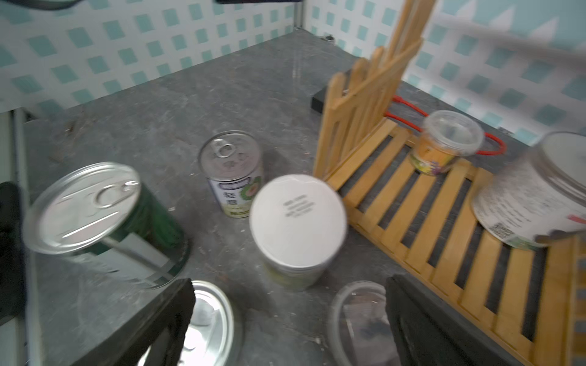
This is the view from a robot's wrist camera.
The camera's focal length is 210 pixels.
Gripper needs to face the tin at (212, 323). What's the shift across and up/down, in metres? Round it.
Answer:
Move 0.06 m left and 0.09 m down.
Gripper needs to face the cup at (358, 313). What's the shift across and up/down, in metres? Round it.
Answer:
Move 0.06 m right and 0.09 m down.
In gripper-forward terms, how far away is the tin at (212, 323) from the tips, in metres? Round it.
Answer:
I'd say 0.04 m.
